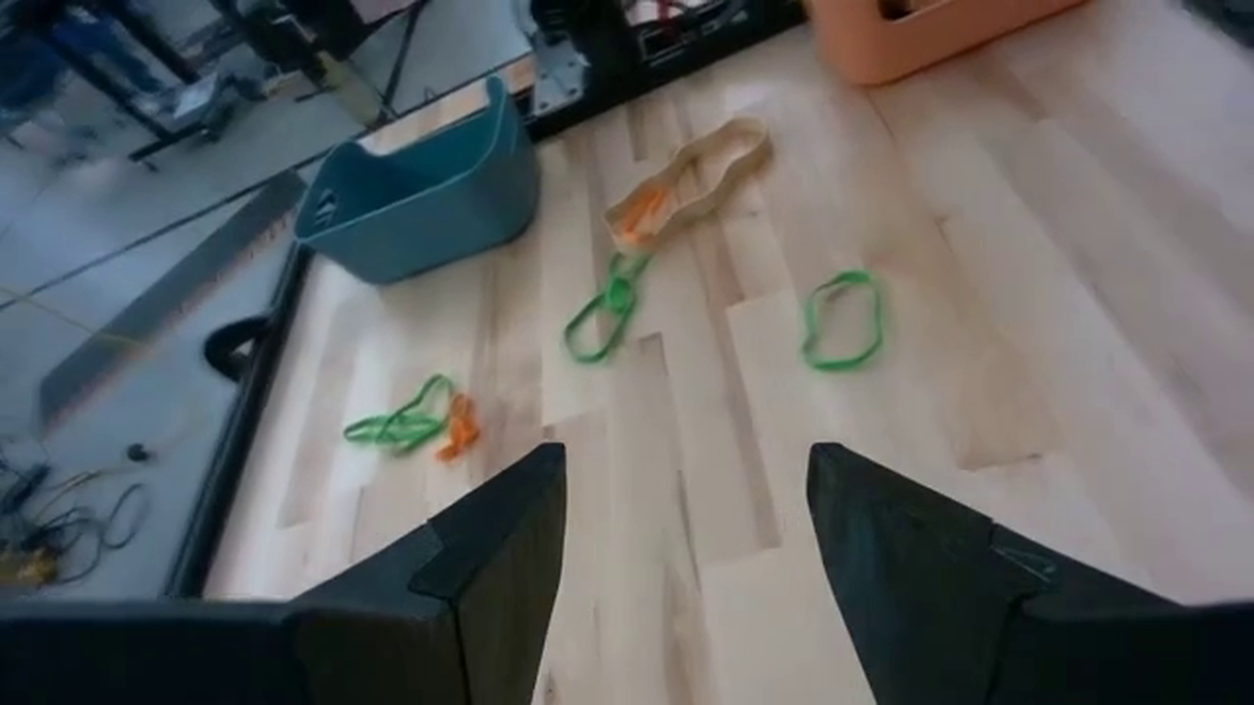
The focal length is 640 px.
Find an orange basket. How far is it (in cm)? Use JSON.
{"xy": [876, 47], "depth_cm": 42.6}
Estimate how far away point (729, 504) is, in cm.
32.7
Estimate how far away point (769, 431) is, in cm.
34.1
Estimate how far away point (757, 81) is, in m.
0.521
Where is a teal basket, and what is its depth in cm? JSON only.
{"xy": [406, 208], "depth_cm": 48.2}
